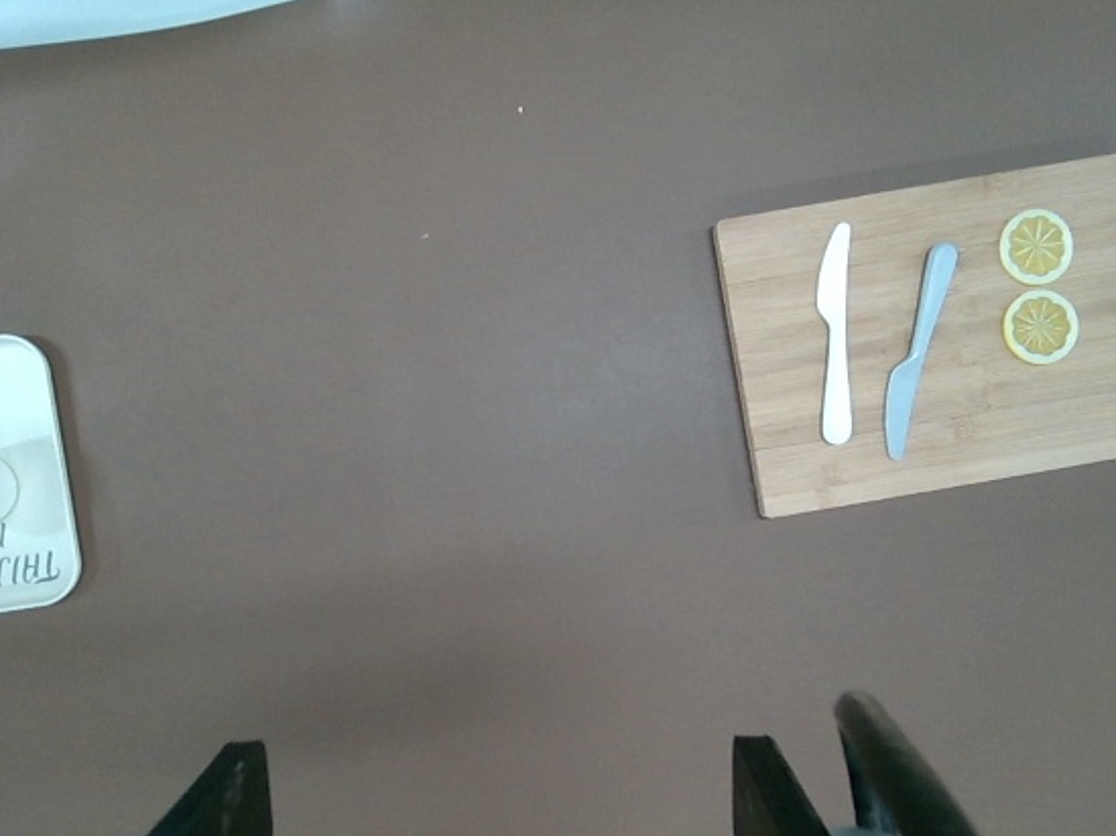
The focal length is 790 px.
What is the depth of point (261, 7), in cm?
62.9
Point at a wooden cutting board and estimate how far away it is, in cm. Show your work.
Position in the image: (997, 418)
Endpoints: (918, 188), (967, 483)
Span in the image = sqrt((967 - 918)**2 + (483 - 188)**2) = 299 px
True span ~ 23.7 cm
Depth = focal length * true span / span in the image = 790 * 23.7 / 299 = 62.6 cm
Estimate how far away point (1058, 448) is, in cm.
62.3
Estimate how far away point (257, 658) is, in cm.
63.8
